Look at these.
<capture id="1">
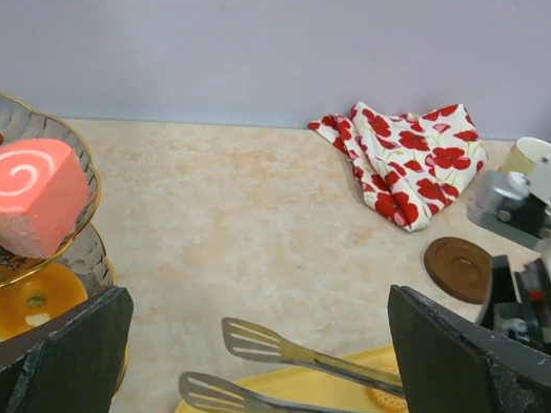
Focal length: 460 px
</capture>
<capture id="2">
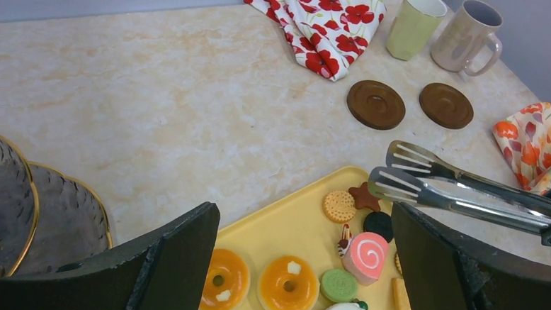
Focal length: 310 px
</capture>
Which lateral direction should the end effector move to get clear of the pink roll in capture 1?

Right

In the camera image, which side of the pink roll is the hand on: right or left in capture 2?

Left

